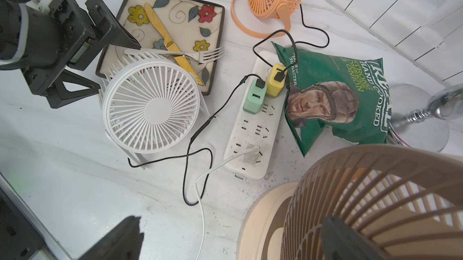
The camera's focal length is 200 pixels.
Should the end effector go left or right so it's aligned with the white plug? Return JSON.
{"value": "right"}
Okay so which is closer to the fingers, the green chip bag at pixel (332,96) or the mint adapter at pixel (254,96)? Return JSON.
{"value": "mint adapter"}
Operator question: is the white fan on the right of the gripper? Return JSON.
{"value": false}
How far forward, along the gripper's axis, is the white plug from the tips of the jaws? (Unit: millimeters) Return JSON.
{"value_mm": 198}
How far sideways must you move the gripper to be aligned with the power strip? (Unit: millimeters) Return JSON. Count right as positive.
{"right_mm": 25}
My fingers vs the yellow adapter at pixel (275,81): how far apart, left to right? (Unit: millimeters) Return JSON. Positive means right.
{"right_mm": 65}
